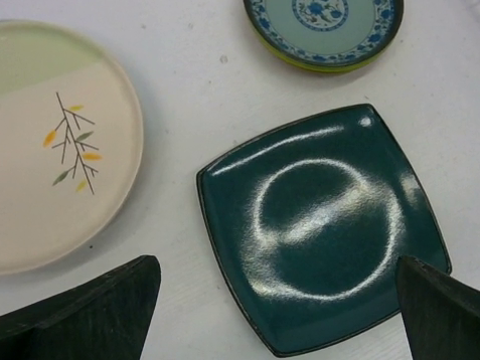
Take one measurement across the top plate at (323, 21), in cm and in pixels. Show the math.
Real span ~ 13.6 cm
Edges: (253, 22), (400, 22)
Apparent span = 400 - 253 = 147 px
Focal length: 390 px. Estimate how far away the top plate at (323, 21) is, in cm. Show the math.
Depth = focal length * real span / apparent span = 390 * 13.6 / 147 = 36.1 cm
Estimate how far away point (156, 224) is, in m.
0.337
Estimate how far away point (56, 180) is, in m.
0.334
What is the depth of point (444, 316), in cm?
10.3
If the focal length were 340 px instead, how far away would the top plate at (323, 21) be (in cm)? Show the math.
Depth = focal length * real span / apparent span = 340 * 13.6 / 147 = 31.5 cm
